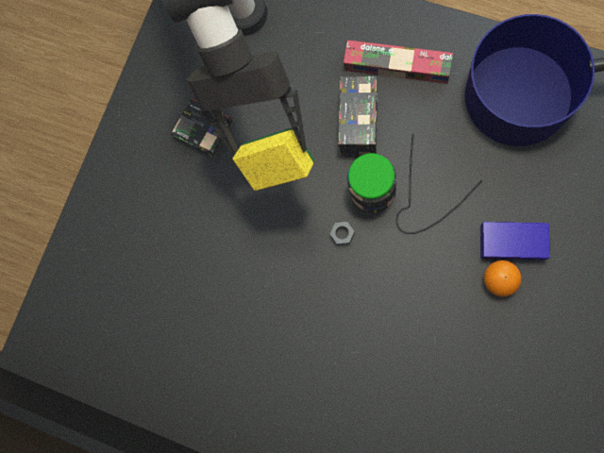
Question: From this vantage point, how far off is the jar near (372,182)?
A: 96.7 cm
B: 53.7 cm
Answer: A

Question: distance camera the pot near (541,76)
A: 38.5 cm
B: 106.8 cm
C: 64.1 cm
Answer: B

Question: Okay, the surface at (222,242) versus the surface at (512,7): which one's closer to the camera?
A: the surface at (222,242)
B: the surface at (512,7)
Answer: A

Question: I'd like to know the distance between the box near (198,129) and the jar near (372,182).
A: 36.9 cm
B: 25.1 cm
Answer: A

